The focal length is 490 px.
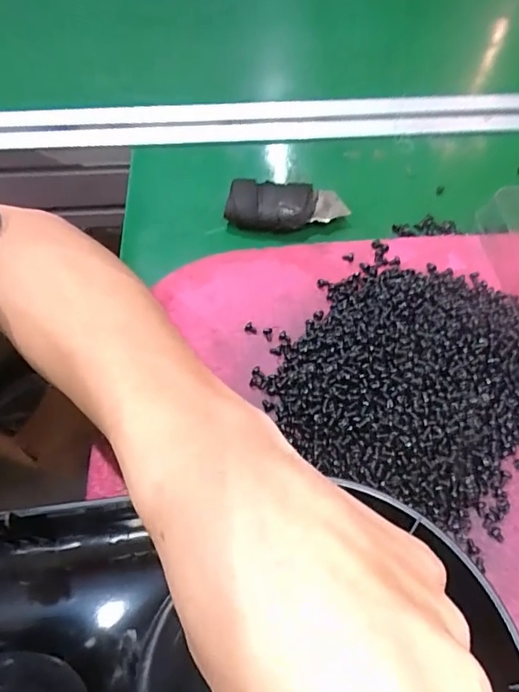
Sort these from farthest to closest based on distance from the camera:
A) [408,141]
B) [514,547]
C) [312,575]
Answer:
[408,141] → [514,547] → [312,575]

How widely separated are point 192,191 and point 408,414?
0.190m

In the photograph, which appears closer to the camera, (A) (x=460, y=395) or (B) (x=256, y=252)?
(A) (x=460, y=395)

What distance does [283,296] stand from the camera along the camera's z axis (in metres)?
0.268

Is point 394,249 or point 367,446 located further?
point 394,249

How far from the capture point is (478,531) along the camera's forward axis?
21.1 centimetres

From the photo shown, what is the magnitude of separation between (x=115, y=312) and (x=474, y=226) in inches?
8.47

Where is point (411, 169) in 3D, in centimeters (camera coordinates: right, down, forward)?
(9.7, -11.3, 31.2)

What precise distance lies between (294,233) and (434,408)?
0.134m

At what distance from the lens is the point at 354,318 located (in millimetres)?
247

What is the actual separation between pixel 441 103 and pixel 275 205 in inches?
6.64

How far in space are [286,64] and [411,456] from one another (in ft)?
1.669

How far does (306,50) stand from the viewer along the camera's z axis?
54.0cm

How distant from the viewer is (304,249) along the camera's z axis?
0.282 metres

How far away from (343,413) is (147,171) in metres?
0.198

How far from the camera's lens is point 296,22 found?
0.474 metres

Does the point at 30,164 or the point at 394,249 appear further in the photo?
the point at 30,164

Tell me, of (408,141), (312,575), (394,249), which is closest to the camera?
(312,575)

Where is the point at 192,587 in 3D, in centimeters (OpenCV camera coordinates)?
(-1.8, 6.5, 13.1)

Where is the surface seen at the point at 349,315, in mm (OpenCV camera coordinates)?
(46, -15, 250)

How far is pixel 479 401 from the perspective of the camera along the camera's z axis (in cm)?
22.7

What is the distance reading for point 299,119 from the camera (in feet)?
1.138

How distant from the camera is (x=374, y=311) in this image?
0.249 m
